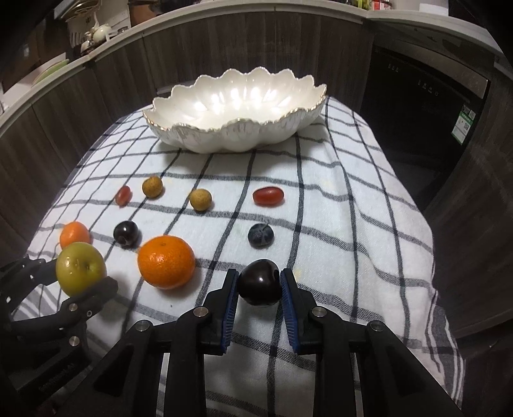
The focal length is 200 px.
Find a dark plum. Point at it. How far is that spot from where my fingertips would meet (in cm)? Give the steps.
Where the fingertips would meet: at (260, 275), depth ≈ 12.9 cm
Dark plum: at (259, 283), depth ≈ 10.4 cm
Ahead = object depth - fingertip depth = 10.4 - 12.9 = -2.5 cm
Right of the fingertips ≈ -0.1 cm
Down from the fingertips ≈ -0.3 cm
Distance = √(ahead² + right² + down²) = √((-2.5)² + (-0.1)² + (-0.3)²) = 2.5 cm
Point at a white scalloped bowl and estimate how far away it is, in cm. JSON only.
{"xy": [237, 136], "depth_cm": 18.8}
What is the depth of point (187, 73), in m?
0.68
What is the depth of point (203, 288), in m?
0.15
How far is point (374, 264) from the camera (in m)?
0.14
